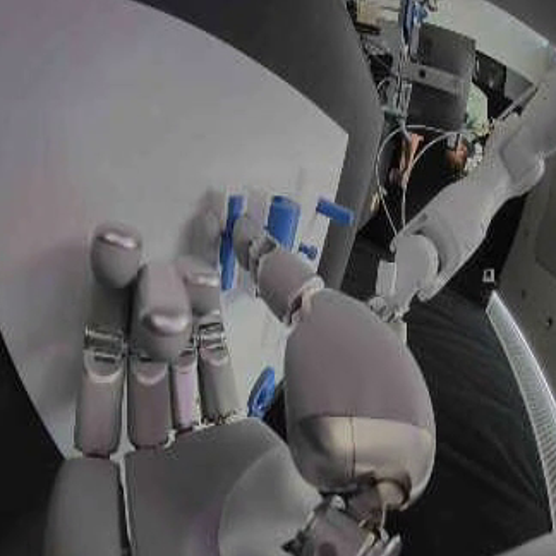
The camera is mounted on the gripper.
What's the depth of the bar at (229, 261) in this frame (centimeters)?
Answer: Roughly 14.4 centimeters.
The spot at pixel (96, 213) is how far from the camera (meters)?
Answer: Roughly 0.070 meters.
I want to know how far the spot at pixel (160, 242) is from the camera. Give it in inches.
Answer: Roughly 4.1 inches.
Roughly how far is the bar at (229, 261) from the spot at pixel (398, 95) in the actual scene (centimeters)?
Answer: Roughly 139.9 centimeters.
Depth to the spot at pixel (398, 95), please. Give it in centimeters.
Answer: Roughly 104.9 centimeters.
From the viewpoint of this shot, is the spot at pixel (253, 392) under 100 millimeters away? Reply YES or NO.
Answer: NO.
